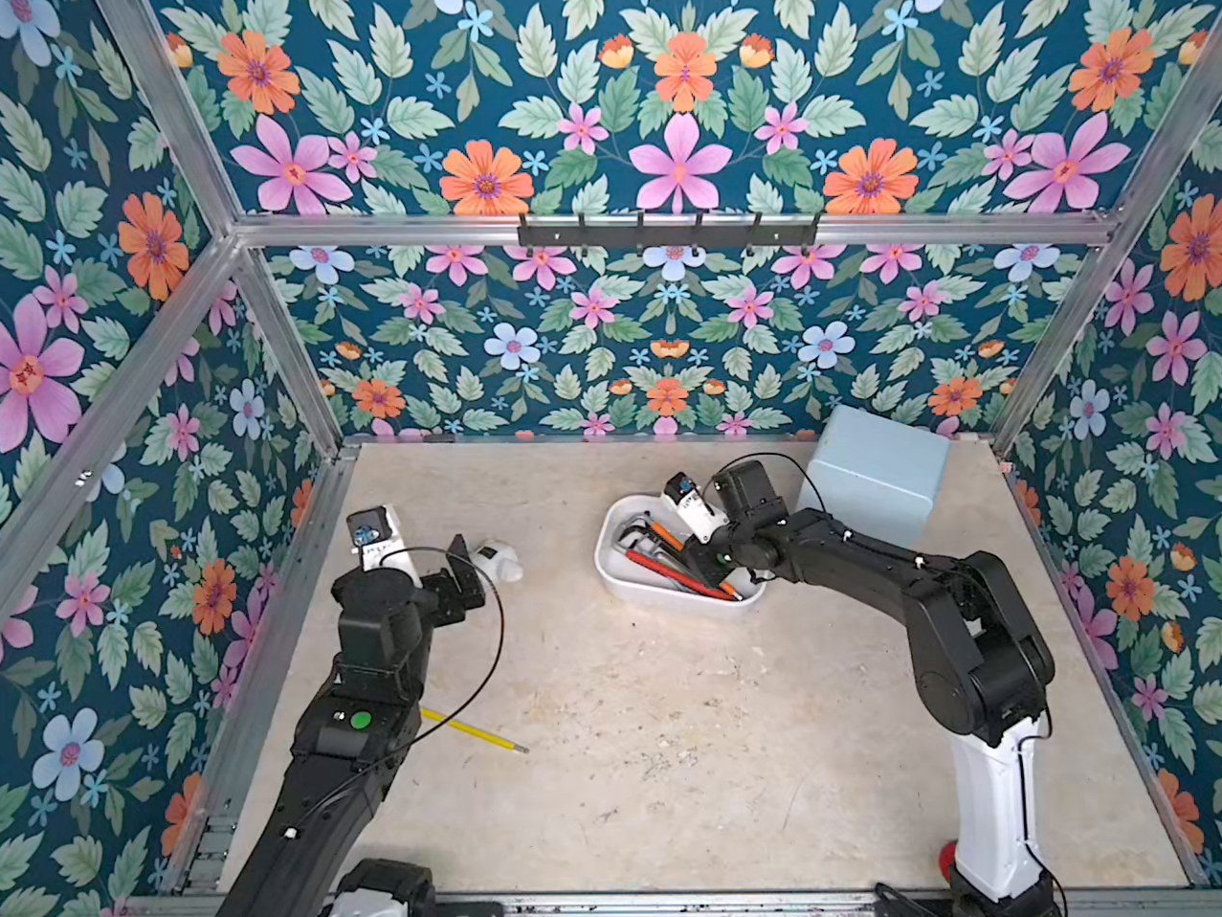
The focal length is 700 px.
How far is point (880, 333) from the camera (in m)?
1.112
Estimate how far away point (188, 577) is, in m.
0.898
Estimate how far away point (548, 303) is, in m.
1.068
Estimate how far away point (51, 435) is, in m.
0.686
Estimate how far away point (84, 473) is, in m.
0.678
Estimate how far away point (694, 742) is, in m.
0.896
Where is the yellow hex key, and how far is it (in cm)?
(433, 716), 91.3 cm
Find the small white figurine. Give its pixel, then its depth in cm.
(498, 557), 102.8 cm
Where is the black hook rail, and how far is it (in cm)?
(598, 230), 93.4 cm
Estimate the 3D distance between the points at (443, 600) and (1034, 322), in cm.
98.0
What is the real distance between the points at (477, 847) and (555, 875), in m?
0.099
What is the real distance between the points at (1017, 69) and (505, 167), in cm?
61.8
